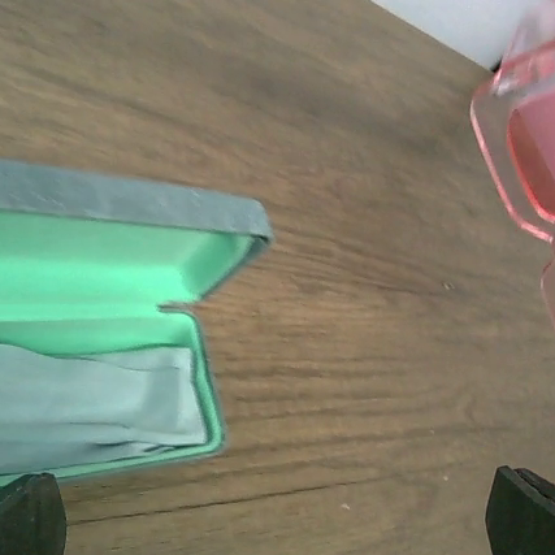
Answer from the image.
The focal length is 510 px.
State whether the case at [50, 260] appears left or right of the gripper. I'd say left.
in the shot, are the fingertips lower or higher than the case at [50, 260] The fingertips are lower in the shot.
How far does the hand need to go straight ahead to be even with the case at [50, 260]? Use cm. Estimated 10.0cm.
